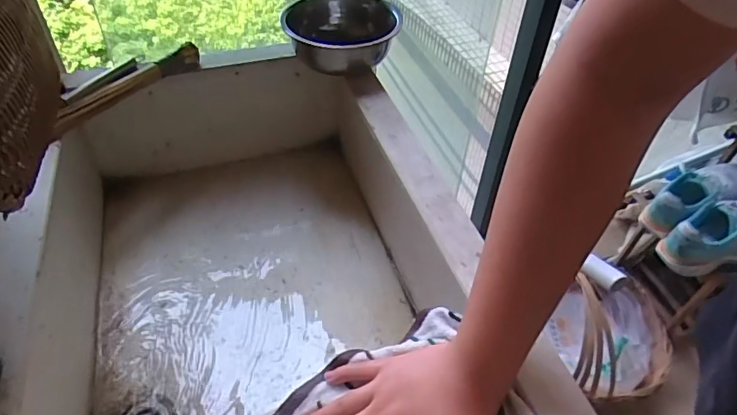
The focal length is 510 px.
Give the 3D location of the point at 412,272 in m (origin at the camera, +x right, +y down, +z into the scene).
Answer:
(0.066, 0.097, 0.783)

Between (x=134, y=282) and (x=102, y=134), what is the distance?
235 mm

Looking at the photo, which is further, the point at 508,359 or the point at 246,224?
the point at 246,224

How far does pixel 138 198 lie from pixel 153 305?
0.783ft

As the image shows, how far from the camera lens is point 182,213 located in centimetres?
85.9

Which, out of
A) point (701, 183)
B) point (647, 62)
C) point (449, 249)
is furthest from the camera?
point (701, 183)

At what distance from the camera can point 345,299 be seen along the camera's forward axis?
0.751 m

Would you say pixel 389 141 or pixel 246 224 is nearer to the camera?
pixel 389 141

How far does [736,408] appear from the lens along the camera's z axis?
64.5 cm

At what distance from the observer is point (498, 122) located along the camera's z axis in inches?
46.03

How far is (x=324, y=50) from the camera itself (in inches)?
28.01

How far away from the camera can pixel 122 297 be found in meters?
0.721

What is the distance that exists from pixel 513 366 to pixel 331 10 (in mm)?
650

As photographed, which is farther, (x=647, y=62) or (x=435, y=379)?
(x=435, y=379)

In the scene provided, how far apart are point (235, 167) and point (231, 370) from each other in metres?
0.390

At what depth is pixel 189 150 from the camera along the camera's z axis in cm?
87.7

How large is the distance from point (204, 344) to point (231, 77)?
16.46 inches

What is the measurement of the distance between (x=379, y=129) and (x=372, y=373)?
32.8 cm

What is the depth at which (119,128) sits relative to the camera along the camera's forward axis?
0.775 m

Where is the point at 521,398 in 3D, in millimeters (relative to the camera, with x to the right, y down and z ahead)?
(126, 157, 438)

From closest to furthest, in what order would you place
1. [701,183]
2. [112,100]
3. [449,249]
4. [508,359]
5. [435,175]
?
[508,359]
[449,249]
[435,175]
[112,100]
[701,183]

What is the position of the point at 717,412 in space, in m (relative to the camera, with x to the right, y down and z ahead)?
(0.437, 0.256, 0.679)

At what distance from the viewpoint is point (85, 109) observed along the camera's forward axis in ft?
2.190
